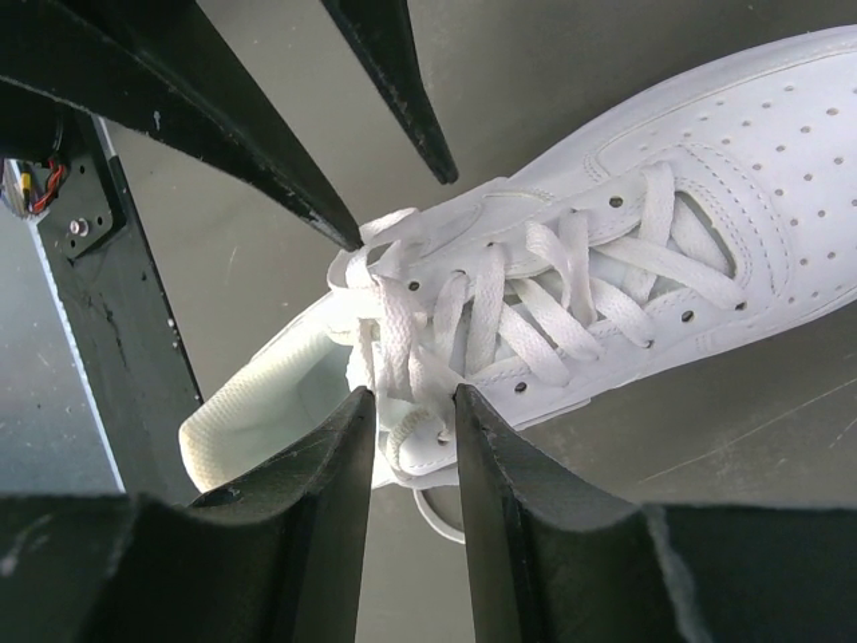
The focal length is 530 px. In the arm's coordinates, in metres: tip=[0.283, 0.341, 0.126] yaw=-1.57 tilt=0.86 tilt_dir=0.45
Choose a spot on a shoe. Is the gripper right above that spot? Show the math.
Shoe: at (683, 231)
Going straight down, the gripper lands at: (415, 397)
Gap right in the image ≈ 0.066 m
Gap up in the image ≈ 0.048 m
Image right, in the arm's axes = (cos(yaw), sin(yaw)) = (cos(-1.57), sin(-1.57)) = (0.001, -1.000)
Image up, in the arm's axes = (-sin(yaw), cos(yaw)) = (1.000, 0.001)
Move = gap right * image right + gap up * image up = 0.066 * (0.001, -1.000) + 0.048 * (1.000, 0.001) = (0.048, -0.066) m
Goal = tip + move = (0.283, 0.341) + (0.048, -0.066) = (0.331, 0.275) m
Length of the move = sqrt(0.048^2 + (-0.066)^2) = 0.082 m
Lined up (within 0.02 m)? 0.082 >= 0.02, so no
